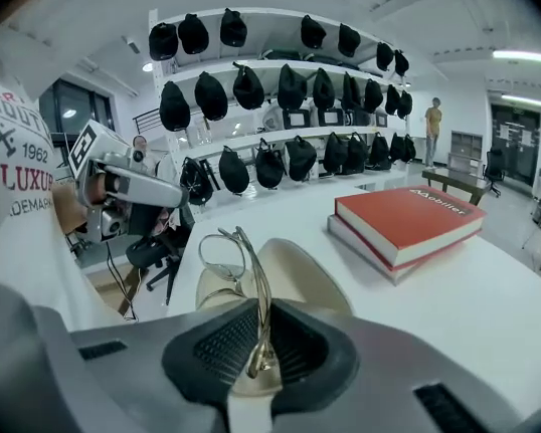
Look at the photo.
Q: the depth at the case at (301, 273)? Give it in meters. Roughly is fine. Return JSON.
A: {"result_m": 0.17}
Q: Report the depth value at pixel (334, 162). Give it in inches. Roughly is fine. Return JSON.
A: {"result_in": 35}
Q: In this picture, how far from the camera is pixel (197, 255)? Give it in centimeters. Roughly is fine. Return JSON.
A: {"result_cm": 31}
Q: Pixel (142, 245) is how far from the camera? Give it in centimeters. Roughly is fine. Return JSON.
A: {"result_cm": 104}
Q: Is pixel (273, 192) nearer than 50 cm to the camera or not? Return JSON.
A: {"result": false}
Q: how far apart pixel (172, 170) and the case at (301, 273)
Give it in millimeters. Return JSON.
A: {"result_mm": 1331}
